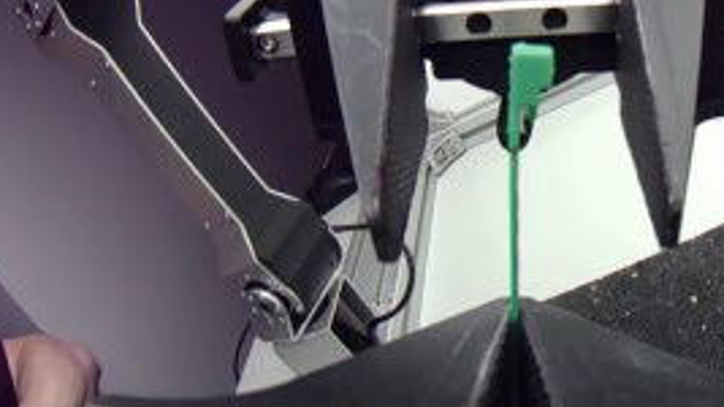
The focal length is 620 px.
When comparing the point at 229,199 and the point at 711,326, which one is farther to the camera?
the point at 229,199

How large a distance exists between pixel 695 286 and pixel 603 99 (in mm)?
365

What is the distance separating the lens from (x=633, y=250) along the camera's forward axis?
455 mm

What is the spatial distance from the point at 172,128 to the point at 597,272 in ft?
1.12

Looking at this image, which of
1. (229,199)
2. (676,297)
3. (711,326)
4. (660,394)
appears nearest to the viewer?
(660,394)

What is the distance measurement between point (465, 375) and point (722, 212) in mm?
439

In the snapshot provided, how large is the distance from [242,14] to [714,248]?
1.193 feet

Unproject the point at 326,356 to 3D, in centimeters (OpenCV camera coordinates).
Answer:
(-3.0, 11.6, 46.4)

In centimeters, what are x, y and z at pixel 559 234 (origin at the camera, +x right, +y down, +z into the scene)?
(17.5, 2.9, 52.9)

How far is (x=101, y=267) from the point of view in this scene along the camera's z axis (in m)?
1.65

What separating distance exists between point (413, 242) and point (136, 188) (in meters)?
1.45

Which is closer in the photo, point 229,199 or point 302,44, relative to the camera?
point 302,44

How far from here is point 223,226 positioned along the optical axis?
44.5 cm

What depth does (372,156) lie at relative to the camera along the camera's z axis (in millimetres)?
119

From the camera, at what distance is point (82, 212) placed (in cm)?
164.4

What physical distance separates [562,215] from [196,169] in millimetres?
329

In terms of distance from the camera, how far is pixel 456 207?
685 mm

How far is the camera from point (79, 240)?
5.281 feet

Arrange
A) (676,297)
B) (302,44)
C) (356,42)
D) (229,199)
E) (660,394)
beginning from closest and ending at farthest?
(660,394), (356,42), (302,44), (676,297), (229,199)

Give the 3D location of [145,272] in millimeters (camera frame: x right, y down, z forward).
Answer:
(-662, 212, 1778)

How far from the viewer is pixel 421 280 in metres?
0.60

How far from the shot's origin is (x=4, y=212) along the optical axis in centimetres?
142.7
